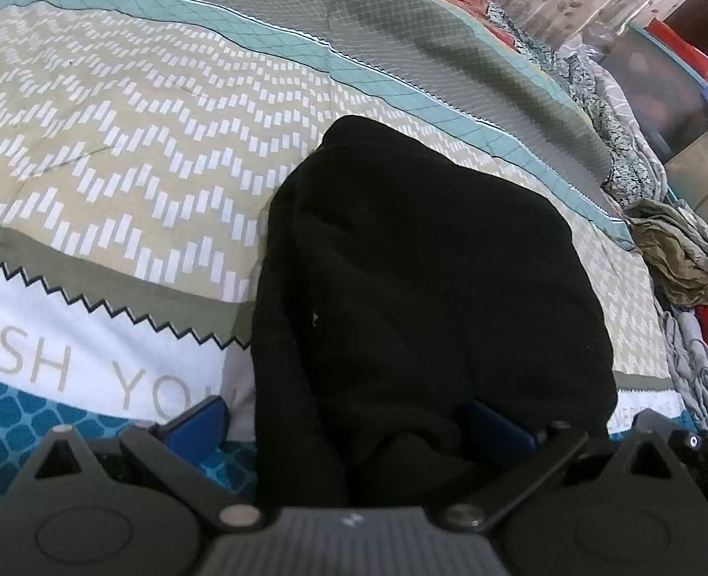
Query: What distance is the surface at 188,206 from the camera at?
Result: Around 16.7 centimeters.
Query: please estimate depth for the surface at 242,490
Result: Around 11.2 centimeters.
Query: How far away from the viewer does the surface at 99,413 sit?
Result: Around 10.2 centimeters.
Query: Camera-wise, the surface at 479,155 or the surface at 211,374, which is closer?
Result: The surface at 211,374.
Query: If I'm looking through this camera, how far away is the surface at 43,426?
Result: Around 8.6 centimeters.
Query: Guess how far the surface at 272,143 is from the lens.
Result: Around 22.4 centimeters.
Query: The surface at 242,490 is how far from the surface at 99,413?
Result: Around 5.6 centimeters.
